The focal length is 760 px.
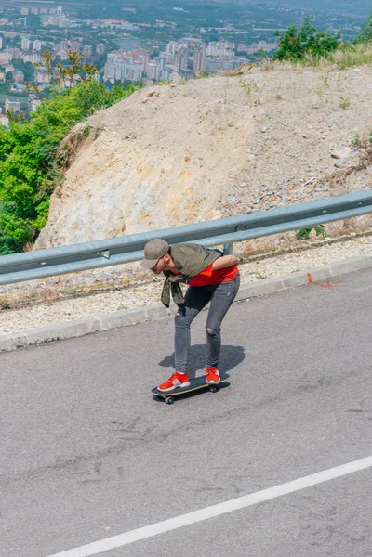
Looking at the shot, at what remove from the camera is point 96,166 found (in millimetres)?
20266

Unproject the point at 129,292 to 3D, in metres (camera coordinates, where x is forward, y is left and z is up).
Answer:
(9.52, 0.70, -0.18)

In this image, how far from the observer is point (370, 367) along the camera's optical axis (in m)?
7.73

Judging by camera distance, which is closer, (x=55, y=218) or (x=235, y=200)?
(x=235, y=200)

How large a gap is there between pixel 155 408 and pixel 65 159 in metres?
16.2

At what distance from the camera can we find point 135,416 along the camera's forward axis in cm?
683

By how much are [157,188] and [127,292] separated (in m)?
9.06

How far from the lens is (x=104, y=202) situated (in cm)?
1934

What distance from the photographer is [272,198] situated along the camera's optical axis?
15234 mm

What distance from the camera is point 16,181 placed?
74.5 feet

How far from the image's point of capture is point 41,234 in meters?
21.1

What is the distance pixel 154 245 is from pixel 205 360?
75.4 inches

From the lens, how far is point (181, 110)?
774 inches

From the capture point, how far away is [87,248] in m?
9.13

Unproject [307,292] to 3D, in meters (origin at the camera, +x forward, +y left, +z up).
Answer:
(9.65, -1.54, -0.18)

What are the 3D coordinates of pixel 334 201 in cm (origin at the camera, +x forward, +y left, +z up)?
(1097, -214, 110)

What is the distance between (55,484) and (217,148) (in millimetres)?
12957

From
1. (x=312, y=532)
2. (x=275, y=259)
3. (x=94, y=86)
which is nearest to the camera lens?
(x=312, y=532)

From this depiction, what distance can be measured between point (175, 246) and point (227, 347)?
5.97 feet

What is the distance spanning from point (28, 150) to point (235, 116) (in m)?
7.62

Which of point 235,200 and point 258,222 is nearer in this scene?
point 258,222

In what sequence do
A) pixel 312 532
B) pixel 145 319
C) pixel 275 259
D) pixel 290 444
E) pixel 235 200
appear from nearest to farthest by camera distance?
pixel 312 532 → pixel 290 444 → pixel 145 319 → pixel 275 259 → pixel 235 200

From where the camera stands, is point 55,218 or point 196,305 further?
point 55,218
